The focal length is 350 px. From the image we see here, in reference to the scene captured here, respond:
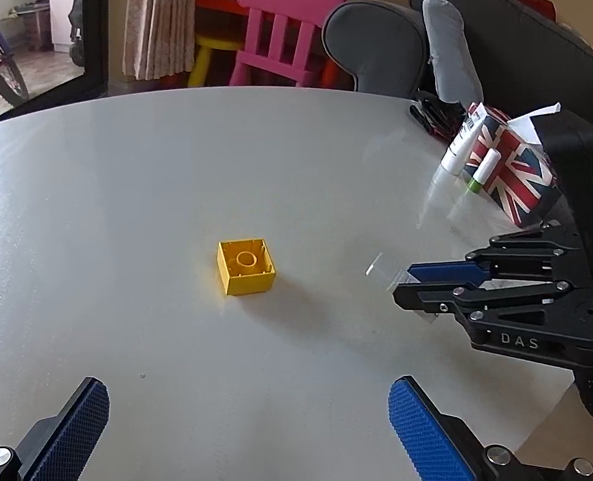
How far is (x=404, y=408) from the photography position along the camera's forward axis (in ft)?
0.32

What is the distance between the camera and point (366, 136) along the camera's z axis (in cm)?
45.9

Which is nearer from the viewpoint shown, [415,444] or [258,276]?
[415,444]

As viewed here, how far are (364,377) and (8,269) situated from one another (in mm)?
271

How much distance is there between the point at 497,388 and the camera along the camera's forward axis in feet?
0.77

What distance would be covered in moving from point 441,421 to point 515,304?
0.11 metres

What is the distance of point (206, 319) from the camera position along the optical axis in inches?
8.43

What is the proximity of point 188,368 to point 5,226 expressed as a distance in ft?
0.67

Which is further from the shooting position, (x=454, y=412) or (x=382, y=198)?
(x=382, y=198)

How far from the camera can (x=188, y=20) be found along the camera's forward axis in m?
1.10

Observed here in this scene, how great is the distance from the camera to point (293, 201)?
0.32 meters

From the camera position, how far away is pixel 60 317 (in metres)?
0.18

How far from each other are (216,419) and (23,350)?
5.21 inches

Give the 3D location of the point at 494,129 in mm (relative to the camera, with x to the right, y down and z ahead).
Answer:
(284, -165, 422)

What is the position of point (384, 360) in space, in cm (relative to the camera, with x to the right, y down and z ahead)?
(6.3, 8.1, 22.8)

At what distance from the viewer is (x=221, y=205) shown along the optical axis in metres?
0.29

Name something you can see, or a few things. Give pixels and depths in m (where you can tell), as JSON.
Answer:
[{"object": "Union Jack box", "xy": [508, 176], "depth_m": 0.422}, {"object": "yellow toy block", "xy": [246, 266], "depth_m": 0.226}, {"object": "round grey table", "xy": [74, 255], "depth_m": 0.219}, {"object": "pink chair", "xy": [281, 22], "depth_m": 0.994}, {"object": "small grey tag", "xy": [387, 272]}]
